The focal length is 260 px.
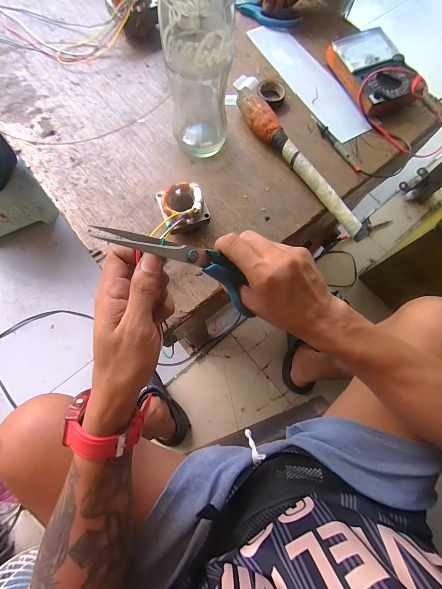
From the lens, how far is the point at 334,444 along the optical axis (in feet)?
1.313

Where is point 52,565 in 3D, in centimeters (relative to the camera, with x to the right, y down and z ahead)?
(-14.5, 23.3, 22.4)

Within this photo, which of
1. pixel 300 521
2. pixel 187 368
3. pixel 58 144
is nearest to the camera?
pixel 300 521

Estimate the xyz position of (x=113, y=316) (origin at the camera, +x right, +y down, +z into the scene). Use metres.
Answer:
(-0.085, 0.017, 0.205)

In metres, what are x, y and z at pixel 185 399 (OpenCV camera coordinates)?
(-0.104, 0.310, 0.769)

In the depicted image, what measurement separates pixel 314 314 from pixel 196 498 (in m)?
0.318

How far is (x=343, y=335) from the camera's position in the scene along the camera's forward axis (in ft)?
0.862

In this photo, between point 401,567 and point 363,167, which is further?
point 363,167

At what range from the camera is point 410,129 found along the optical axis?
44.7cm

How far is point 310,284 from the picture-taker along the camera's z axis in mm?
249

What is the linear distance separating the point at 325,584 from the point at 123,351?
0.248 meters

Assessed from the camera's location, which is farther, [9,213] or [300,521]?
[9,213]

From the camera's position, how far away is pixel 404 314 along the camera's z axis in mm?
365

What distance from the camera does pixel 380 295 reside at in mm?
846

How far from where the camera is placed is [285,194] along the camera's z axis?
394mm

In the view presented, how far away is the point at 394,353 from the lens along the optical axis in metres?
0.271

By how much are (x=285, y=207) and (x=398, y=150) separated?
22.5 cm

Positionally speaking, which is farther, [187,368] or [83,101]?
[187,368]

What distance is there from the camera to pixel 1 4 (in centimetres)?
48.5

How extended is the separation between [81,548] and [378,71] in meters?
0.720

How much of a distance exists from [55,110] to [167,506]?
24.05 inches

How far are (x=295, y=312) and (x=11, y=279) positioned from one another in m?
1.174

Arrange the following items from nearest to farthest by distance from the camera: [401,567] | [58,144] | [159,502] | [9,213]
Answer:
1. [401,567]
2. [159,502]
3. [58,144]
4. [9,213]
